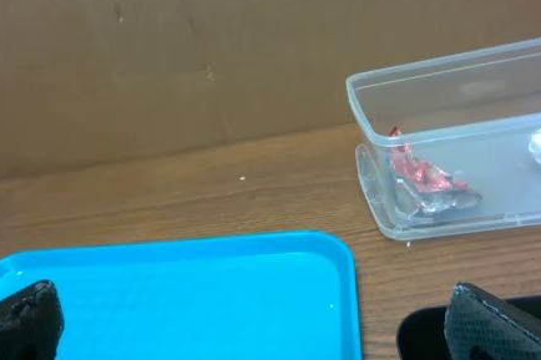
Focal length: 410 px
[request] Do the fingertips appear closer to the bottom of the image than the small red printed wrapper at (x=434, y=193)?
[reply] Yes.
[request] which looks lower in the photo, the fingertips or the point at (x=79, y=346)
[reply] The point at (x=79, y=346) is lower in the photo.
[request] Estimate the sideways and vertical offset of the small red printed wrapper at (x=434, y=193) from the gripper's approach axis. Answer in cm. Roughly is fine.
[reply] The gripper should go 16 cm right and 11 cm down.
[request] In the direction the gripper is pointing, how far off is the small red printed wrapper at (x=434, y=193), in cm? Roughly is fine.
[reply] The small red printed wrapper at (x=434, y=193): 24 cm.
